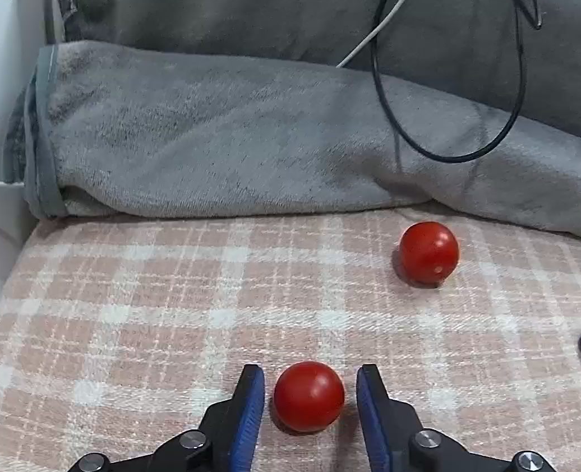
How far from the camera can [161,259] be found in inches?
6.47

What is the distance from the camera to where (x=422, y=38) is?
0.188m

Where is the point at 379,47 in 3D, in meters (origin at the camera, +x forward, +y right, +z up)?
(0.195, 0.054, 0.124)

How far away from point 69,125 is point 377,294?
0.185m

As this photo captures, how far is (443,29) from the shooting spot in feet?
0.598

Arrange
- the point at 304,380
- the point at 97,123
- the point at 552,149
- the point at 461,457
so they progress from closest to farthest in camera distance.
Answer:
the point at 461,457 < the point at 304,380 < the point at 97,123 < the point at 552,149

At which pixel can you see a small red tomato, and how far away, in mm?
(309, 396), 105 mm

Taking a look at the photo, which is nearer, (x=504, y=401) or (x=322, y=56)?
(x=504, y=401)

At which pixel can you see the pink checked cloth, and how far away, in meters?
(148, 305), 0.144 meters

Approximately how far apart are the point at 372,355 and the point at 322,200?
9.1 cm

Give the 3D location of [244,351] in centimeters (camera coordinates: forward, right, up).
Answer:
(13.3, -1.9, -4.6)

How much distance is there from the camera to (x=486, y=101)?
21.4cm

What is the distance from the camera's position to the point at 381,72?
20.5 cm

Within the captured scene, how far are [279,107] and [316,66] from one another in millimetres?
38

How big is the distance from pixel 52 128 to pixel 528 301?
28.7cm

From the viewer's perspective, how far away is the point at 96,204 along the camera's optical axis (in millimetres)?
172

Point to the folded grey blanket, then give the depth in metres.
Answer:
(261,137), 0.185 metres

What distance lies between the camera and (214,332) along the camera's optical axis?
5.44 inches

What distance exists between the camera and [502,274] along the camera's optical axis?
0.182 m

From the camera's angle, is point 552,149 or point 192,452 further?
point 552,149
